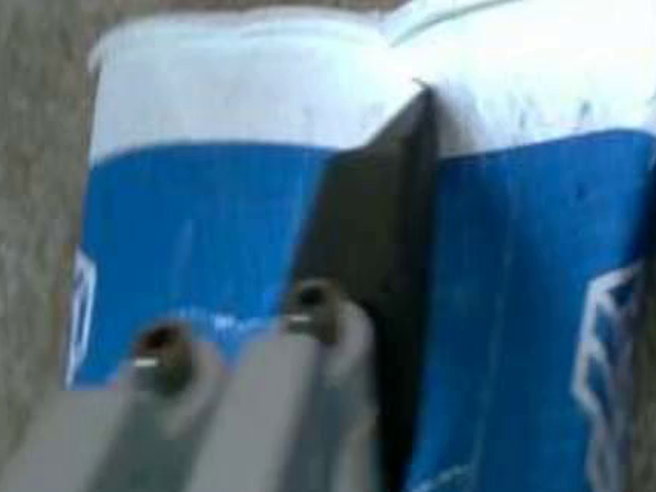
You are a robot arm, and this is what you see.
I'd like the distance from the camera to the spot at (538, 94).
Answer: 12.3 centimeters
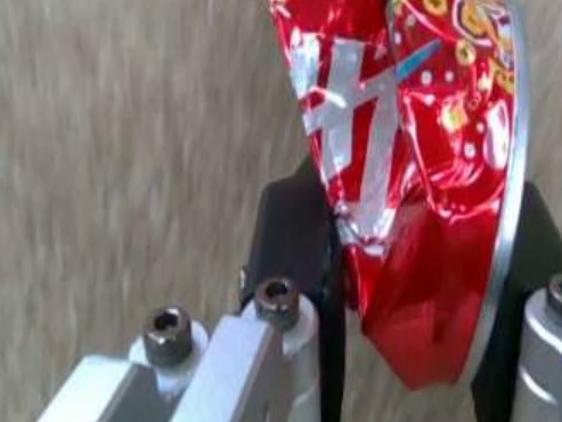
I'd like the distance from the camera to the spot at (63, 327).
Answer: 19.5 centimeters
